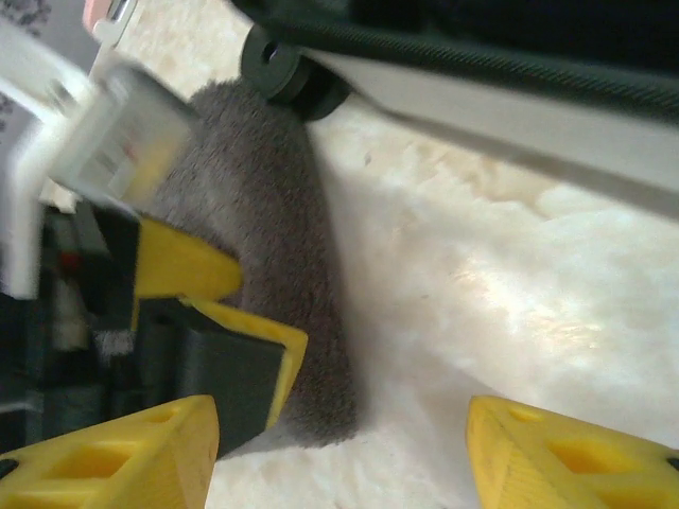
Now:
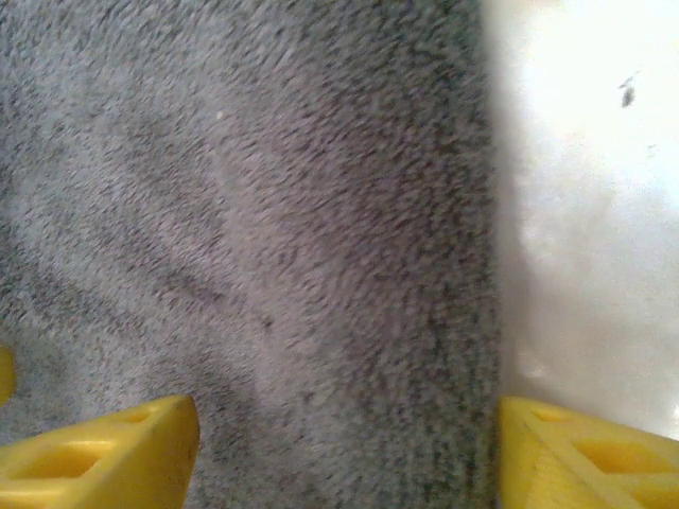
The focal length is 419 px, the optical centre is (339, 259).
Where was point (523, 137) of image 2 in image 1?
[337, 185]
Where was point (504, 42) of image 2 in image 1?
[325, 151]
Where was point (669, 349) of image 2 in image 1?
[399, 248]
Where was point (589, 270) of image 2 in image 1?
[368, 228]
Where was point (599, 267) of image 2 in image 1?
[371, 226]
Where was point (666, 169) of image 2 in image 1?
[383, 182]
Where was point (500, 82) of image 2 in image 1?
[326, 166]
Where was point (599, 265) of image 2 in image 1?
[371, 225]
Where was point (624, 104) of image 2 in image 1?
[366, 162]
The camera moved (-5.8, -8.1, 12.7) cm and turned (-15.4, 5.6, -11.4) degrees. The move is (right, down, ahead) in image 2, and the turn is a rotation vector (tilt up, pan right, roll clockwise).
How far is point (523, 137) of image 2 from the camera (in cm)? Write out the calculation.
Match in image 1: (337, 185)
Lens distortion: small
With the camera's turn undone = (337, 185) rotated by (15.4, -5.6, 11.4) degrees = (322, 57)
Parallax in x = 322 - 523 = -201 px
Pixels from centre = 322 - 339 = -17 px
Depth = (focal length * move right - pixels from centre * move ahead) / parallax = (419 * (-5.8) - (-17) * 12.7) / (-201) = (-2430.2 - (-215.9)) / (-201) = -2214.3 / (-201) = 11.0 cm
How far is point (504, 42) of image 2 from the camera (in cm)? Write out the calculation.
Match in image 1: (325, 151)
Lens distortion: small
With the camera's turn undone = (325, 151) rotated by (15.4, -5.6, 11.4) degrees = (316, 13)
Parallax in x = 316 - 504 = -188 px
Pixels from centre = 316 - 339 = -23 px
Depth = (focal length * move right - pixels from centre * move ahead) / parallax = (419 * (-5.8) - (-23) * 12.7) / (-188) = (-2430.2 - (-292.1)) / (-188) = -2138.1 / (-188) = 11.4 cm
